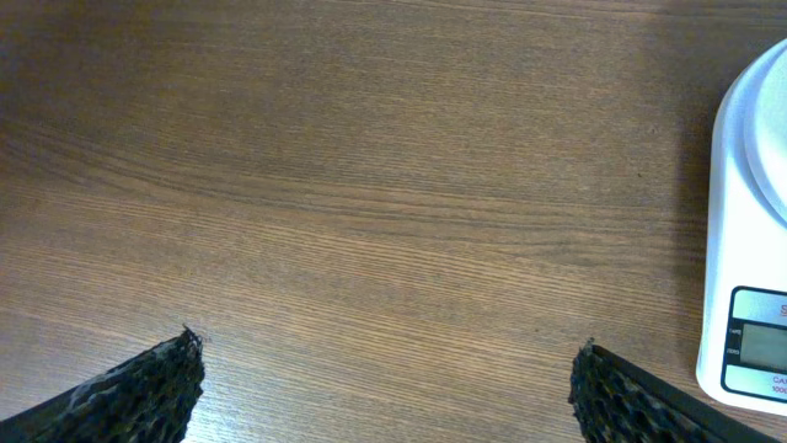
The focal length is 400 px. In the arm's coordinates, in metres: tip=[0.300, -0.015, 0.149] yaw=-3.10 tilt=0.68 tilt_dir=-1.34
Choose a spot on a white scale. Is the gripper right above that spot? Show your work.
White scale: pixel (742, 363)
Where the gripper would land: (430, 329)
Error right in the picture ≈ 0.163 m
Error up in the picture ≈ -0.014 m
Picture right, in the arm's axes = (cos(yaw), sin(yaw)) = (cos(-3.10), sin(-3.10)) = (-0.999, -0.042)
Picture up, in the arm's axes = (-sin(yaw), cos(yaw)) = (0.042, -0.999)
Move = error right × picture right + error up × picture up = 0.163 × (-0.999, -0.042) + (-0.014) × (0.042, -0.999) = (-0.163, 0.007) m
New position = tip + move = (0.300, -0.015) + (-0.163, 0.007) = (0.137, -0.008) m
Distance to move = √((-0.163)² + 0.007²) = 0.163 m
Lined up (within 0.02 m)? 0.163 ≥ 0.02, so no
